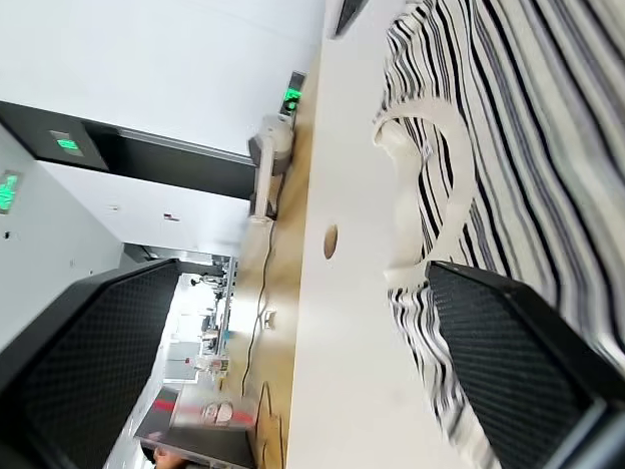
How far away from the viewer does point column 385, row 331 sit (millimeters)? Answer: 251
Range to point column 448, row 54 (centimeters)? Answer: 22.7
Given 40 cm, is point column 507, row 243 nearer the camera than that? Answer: yes
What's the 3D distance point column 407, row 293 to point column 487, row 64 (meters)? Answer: 0.151
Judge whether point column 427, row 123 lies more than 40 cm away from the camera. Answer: no
